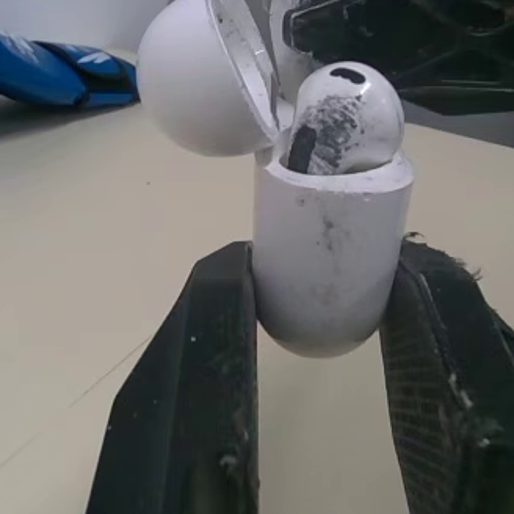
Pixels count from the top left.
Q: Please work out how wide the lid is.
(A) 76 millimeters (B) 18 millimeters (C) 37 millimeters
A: (B) 18 millimeters
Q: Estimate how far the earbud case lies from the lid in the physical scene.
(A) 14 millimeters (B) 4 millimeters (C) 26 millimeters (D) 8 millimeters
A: (C) 26 millimeters
